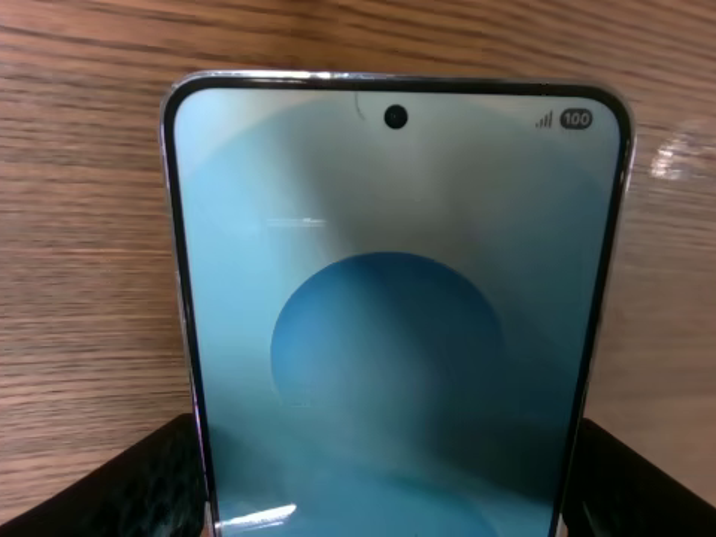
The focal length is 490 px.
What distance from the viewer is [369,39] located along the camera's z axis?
0.10 meters

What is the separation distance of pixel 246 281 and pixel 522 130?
0.05m

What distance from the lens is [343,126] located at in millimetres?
69

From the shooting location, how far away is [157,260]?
0.11 metres

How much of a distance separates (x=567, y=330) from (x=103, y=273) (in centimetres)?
9.3

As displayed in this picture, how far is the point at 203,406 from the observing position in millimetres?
84

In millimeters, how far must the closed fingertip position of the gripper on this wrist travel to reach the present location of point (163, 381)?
55

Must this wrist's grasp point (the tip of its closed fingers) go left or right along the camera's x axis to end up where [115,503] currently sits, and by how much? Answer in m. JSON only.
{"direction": "left", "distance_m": 0.038}

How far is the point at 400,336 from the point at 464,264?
0.052ft

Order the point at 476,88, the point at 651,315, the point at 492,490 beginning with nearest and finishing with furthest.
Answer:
the point at 476,88
the point at 492,490
the point at 651,315

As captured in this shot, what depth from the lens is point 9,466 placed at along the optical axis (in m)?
0.11

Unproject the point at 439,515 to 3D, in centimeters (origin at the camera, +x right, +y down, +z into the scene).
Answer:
(1.6, 4.7, 9.1)

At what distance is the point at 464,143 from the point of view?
0.227 ft

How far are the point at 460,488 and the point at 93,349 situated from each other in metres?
0.08

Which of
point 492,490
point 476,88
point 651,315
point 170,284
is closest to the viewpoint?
point 476,88

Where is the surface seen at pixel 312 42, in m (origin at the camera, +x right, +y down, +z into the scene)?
(-0.009, -0.047, 0.101)

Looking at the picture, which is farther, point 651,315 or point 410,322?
point 651,315

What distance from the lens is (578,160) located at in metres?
0.07

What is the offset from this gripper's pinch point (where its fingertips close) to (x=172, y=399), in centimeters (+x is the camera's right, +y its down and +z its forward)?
(-4.9, -0.3, 2.3)

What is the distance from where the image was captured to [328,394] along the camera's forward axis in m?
0.08

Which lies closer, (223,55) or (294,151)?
(294,151)

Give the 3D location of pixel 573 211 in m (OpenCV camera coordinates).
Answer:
(0.033, -0.009, 0.072)

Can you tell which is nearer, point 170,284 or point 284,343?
point 284,343

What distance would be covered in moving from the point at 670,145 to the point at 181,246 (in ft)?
0.43

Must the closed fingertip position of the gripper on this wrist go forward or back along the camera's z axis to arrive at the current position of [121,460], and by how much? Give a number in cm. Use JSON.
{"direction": "back", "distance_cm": 2.2}

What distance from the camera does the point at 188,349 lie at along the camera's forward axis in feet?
0.27

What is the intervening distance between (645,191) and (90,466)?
0.16m
